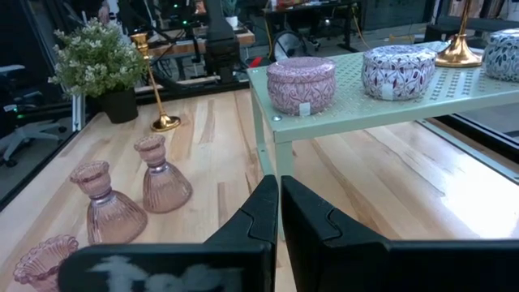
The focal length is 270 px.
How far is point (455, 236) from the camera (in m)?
0.269
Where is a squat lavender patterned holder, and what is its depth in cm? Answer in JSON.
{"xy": [302, 76], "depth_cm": 21.4}
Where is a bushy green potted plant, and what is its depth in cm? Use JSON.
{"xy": [100, 68], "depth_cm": 51.4}
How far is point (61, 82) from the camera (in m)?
0.533
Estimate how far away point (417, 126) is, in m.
0.462
